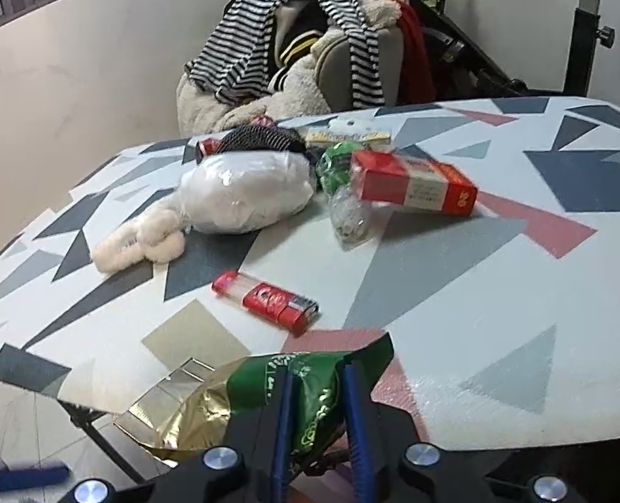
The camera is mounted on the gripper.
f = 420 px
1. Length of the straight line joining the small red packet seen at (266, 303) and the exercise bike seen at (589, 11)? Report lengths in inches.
39.4 inches
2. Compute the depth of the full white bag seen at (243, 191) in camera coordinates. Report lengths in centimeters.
31.0 centimeters
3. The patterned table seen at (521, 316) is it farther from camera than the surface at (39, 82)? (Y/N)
N
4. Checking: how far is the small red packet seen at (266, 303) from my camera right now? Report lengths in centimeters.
25.0 centimeters
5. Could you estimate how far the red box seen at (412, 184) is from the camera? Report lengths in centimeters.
28.4 centimeters
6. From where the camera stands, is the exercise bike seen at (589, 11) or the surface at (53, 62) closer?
The exercise bike seen at (589, 11)
